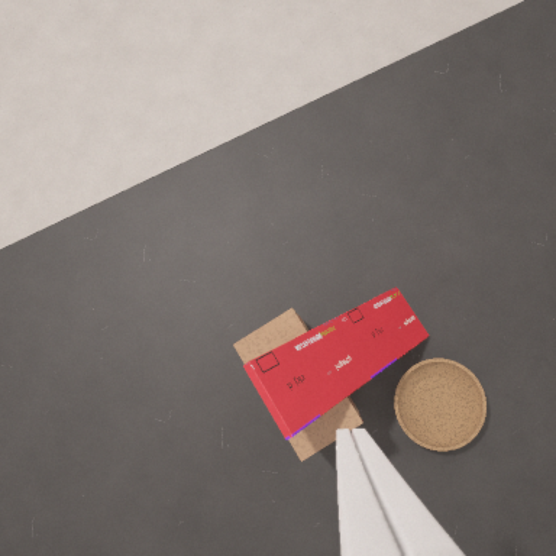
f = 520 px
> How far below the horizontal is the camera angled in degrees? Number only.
79
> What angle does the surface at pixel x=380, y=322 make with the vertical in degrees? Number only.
40
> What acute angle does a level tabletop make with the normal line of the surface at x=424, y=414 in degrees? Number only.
88
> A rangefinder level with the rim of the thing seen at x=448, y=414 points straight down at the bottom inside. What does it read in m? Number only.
0.017
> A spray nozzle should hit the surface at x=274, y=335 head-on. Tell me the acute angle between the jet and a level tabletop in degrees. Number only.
90
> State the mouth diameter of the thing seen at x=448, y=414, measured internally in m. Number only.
0.075
